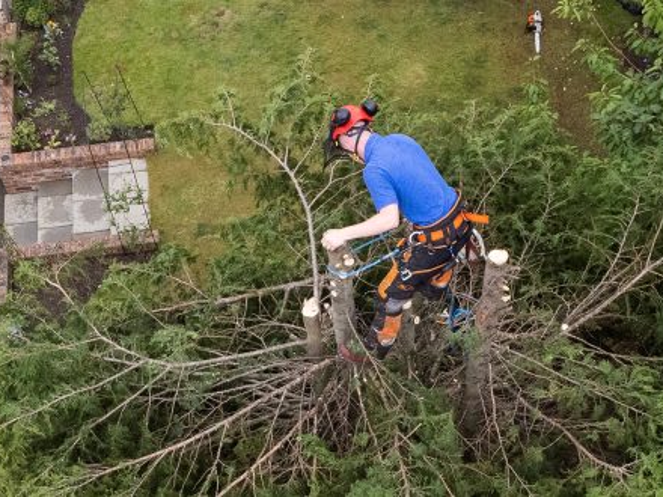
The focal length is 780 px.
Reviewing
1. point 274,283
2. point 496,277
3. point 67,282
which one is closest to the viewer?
point 496,277

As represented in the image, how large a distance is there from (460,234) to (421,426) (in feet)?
3.49

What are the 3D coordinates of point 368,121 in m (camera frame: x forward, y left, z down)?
(3.98, -0.19, -0.65)

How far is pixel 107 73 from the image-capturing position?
8.54 meters

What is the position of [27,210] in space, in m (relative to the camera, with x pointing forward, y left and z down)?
(7.76, 3.04, -0.39)

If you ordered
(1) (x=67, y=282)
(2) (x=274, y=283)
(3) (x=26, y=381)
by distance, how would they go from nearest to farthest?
(3) (x=26, y=381) < (2) (x=274, y=283) < (1) (x=67, y=282)

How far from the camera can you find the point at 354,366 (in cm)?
423

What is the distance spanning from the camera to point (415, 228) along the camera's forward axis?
4213 mm

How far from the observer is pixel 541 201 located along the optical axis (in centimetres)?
509

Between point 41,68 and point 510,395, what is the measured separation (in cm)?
649

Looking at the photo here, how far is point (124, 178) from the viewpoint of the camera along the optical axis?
7720 millimetres

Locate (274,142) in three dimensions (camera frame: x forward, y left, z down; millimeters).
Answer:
(4949, 359, -673)

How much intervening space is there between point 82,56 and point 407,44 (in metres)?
3.64

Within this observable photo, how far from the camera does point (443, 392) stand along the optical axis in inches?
170

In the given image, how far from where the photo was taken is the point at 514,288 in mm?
5262

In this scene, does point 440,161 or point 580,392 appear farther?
point 440,161

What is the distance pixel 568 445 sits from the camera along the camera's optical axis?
4393 mm

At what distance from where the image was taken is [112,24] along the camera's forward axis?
897cm

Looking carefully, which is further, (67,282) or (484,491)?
(67,282)

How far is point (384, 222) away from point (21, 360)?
80.9 inches

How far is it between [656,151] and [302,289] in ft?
7.53

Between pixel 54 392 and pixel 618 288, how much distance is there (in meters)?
3.25
